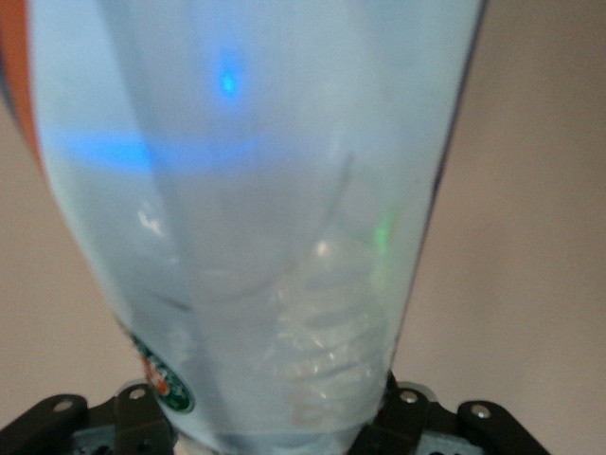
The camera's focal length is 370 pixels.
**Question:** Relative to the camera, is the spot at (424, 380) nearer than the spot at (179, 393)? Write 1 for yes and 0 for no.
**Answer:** 0

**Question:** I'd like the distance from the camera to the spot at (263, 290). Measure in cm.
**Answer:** 17.4

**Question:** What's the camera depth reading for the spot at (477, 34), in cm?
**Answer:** 18.3

